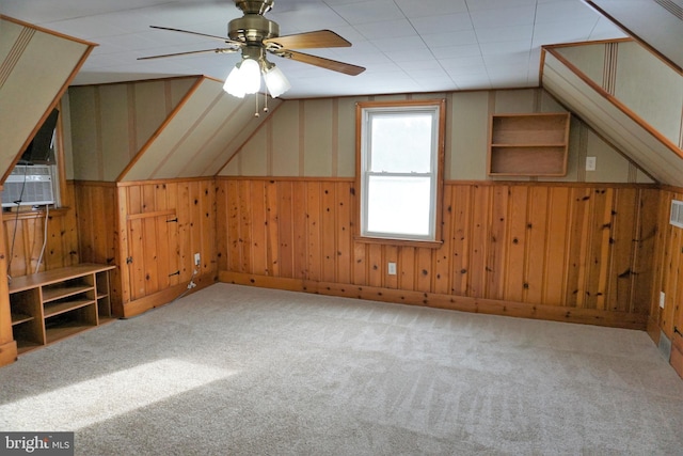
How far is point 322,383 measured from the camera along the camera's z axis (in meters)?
2.85

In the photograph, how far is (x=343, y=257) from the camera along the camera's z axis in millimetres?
4734

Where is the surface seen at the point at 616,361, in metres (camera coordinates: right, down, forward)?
(1.91, 0.93, 3.18)

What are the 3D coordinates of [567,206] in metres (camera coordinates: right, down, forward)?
(1.92, -0.18, 3.90)

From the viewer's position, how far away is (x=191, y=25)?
7.31 ft

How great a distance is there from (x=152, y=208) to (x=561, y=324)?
382 cm

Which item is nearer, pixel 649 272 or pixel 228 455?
pixel 228 455

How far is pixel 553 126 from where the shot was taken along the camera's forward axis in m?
3.85

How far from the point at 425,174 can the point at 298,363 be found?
215cm

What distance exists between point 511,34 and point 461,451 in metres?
2.08

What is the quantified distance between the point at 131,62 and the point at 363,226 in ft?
8.18

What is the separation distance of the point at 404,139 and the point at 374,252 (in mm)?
1150

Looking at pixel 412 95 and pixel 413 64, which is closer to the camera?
pixel 413 64

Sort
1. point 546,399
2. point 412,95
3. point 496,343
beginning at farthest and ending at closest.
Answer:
point 412,95
point 496,343
point 546,399

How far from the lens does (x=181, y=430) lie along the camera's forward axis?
2340mm

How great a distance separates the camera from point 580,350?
133 inches

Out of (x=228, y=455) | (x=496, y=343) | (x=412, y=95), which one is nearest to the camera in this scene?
(x=228, y=455)

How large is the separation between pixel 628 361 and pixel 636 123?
1.65 m

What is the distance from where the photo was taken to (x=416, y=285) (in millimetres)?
4477

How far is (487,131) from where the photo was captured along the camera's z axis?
406 centimetres

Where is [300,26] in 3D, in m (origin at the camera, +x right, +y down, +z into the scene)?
(-0.20, -0.98, 2.24)

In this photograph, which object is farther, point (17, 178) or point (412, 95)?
point (412, 95)

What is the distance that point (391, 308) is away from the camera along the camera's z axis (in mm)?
4391
